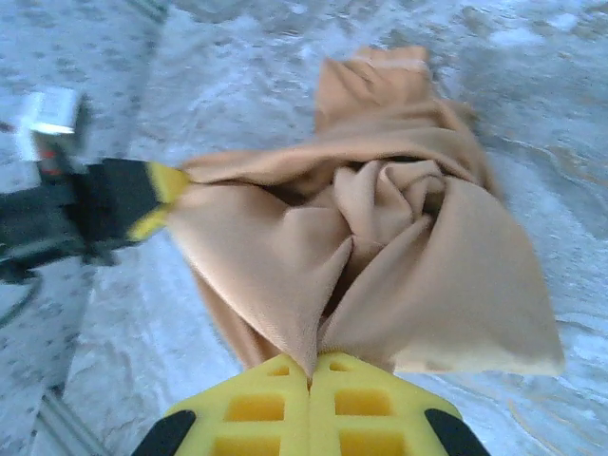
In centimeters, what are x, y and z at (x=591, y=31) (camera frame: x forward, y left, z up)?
(25.2, -19.6, 13.5)

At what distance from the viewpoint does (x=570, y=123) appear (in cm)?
24.8

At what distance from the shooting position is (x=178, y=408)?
0.214 feet

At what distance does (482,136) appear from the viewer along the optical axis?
0.28m

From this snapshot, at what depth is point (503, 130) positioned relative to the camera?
0.27 metres

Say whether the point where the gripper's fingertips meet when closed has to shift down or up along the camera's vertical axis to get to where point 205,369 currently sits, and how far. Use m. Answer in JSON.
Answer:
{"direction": "down", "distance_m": 0.121}

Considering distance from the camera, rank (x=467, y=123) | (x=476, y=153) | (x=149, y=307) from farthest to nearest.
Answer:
1. (x=149, y=307)
2. (x=467, y=123)
3. (x=476, y=153)

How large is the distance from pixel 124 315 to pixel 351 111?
1.402 feet

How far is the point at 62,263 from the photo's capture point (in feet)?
2.12

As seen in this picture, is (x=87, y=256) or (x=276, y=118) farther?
(x=276, y=118)

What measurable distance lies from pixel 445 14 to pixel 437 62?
45 millimetres

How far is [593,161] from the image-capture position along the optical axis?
0.24 m

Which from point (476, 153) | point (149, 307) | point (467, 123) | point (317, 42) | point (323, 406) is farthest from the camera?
point (149, 307)

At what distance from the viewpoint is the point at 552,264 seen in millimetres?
238

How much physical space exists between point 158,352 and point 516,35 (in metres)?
0.50

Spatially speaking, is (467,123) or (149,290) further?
(149,290)

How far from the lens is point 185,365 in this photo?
43.2 centimetres

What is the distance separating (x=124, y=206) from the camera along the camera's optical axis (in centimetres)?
26.9

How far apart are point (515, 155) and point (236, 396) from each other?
0.27 meters

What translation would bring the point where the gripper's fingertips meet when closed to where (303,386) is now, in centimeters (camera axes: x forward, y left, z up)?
(-2.1, 0.1, 0.4)

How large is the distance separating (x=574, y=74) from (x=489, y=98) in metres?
0.05

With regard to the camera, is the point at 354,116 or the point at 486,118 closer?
the point at 486,118

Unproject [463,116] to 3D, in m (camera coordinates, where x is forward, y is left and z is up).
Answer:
(0.288, -0.123, 0.088)

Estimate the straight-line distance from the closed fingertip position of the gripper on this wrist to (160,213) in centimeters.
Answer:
22.4

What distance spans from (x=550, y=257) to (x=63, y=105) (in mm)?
356

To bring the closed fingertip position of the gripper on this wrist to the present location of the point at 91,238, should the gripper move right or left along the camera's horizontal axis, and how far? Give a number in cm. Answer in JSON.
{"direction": "left", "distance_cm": 15.3}

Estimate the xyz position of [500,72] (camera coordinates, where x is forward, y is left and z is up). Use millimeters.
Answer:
(284, -150, 120)
